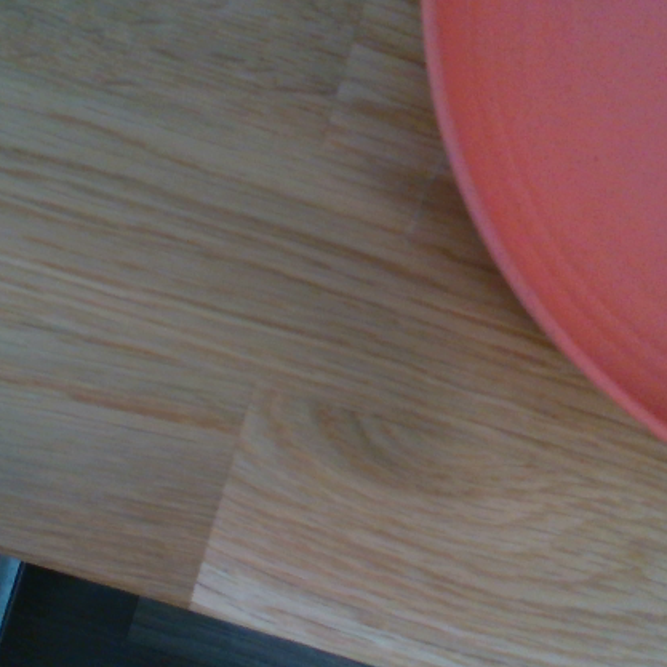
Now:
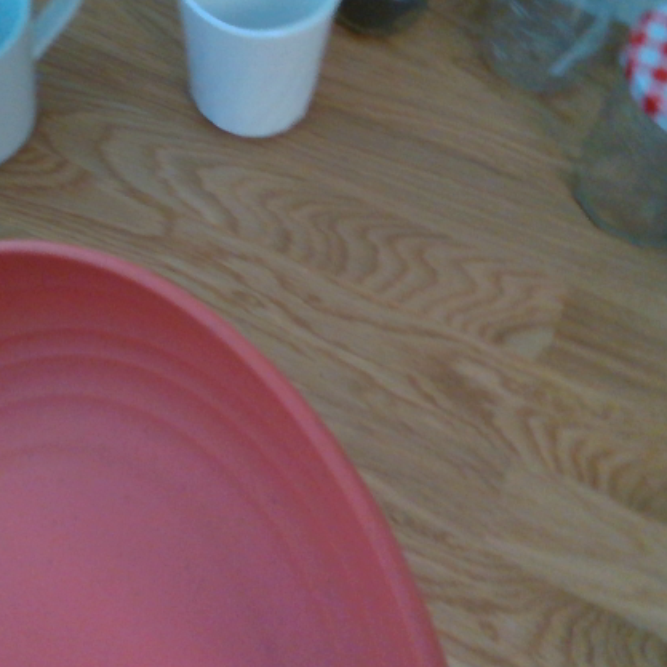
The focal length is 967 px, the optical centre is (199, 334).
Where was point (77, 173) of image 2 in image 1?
out of view
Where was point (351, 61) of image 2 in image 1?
out of view
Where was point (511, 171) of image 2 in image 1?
out of view
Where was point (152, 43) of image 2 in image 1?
out of view
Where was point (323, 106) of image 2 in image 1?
out of view
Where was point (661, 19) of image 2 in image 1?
out of view
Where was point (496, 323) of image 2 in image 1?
out of view
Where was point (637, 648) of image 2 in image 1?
out of view
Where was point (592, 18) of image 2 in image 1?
out of view
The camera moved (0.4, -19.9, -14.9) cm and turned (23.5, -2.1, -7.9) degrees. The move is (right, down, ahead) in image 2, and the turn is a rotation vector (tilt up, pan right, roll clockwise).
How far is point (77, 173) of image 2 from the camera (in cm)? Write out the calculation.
Match in image 1: out of view, so can't triangulate
Estimated depth ≈ 50.2 cm
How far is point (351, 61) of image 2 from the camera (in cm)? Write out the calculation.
Match in image 1: out of view, so can't triangulate
Estimated depth ≈ 53.1 cm
